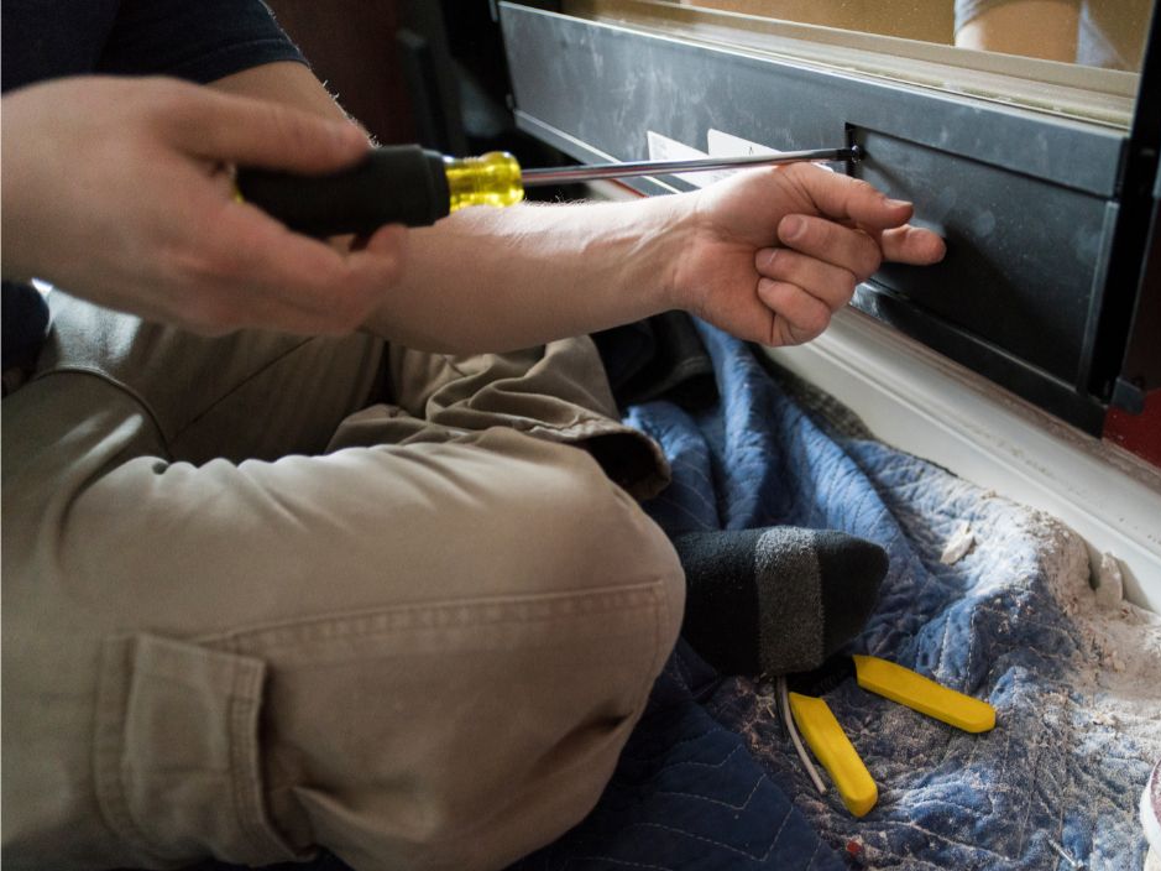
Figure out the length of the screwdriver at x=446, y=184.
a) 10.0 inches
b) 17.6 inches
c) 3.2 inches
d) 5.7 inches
a) 10.0 inches
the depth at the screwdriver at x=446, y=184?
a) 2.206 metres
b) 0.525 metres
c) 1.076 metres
b) 0.525 metres
